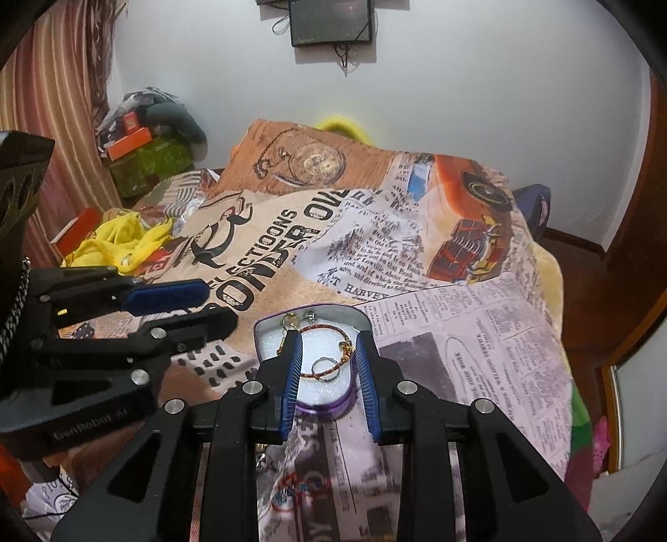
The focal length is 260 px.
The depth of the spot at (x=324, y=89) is 108.5 centimetres.
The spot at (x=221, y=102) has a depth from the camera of 121.7 centimetres.
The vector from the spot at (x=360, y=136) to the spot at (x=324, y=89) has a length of 32.8 centimetres.
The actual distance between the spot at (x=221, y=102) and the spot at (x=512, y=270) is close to 165.7 centimetres.
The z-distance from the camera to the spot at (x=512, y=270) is 29.6 centimetres.
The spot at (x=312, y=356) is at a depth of 20.4 centimetres.
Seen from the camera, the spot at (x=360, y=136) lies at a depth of 121.2 centimetres.
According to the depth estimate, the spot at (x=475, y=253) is 32.7 centimetres from the camera.
